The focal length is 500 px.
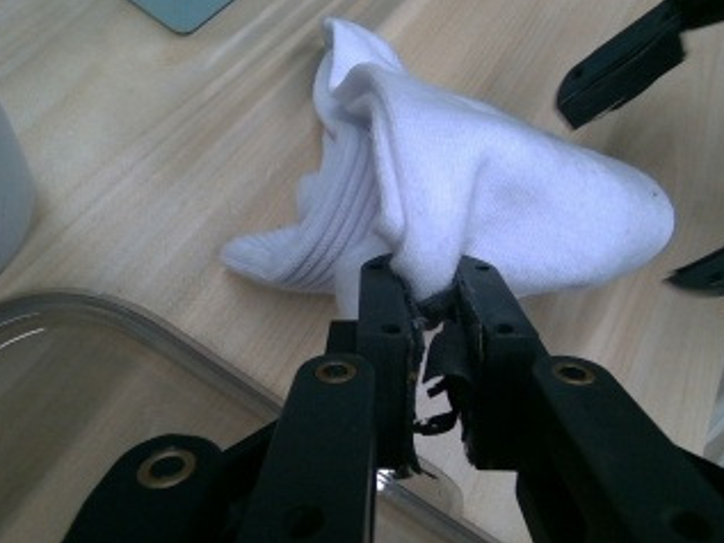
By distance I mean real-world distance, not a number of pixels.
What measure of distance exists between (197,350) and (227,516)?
0.09 m

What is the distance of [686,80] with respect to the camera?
25.5 centimetres

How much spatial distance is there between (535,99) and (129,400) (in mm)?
197

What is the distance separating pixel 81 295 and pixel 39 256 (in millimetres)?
16

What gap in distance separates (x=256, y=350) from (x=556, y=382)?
3.94 inches

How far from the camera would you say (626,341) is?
0.19 metres

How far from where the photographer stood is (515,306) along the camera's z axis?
82mm

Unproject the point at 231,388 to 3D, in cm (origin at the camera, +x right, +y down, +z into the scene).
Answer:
(-3.7, 3.3, 14.2)

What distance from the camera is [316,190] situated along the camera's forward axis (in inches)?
6.28

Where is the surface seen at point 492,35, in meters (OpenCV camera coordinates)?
(0.059, -0.107, 0.222)

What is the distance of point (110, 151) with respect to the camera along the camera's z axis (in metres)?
0.15

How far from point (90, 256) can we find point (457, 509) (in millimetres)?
132

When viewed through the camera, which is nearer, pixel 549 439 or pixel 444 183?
pixel 549 439

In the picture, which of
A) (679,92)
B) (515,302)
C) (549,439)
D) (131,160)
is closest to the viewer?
(549,439)

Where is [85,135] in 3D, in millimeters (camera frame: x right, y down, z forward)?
(-85, -42, 155)

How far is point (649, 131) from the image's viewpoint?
233 mm

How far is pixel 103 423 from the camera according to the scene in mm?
131

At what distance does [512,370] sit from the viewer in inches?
2.94

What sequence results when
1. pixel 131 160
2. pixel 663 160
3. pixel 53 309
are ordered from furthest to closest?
pixel 663 160 → pixel 131 160 → pixel 53 309

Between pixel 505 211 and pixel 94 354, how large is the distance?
0.11m

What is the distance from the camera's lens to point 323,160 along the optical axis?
0.17 metres

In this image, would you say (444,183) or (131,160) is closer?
(444,183)

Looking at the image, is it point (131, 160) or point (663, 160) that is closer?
point (131, 160)
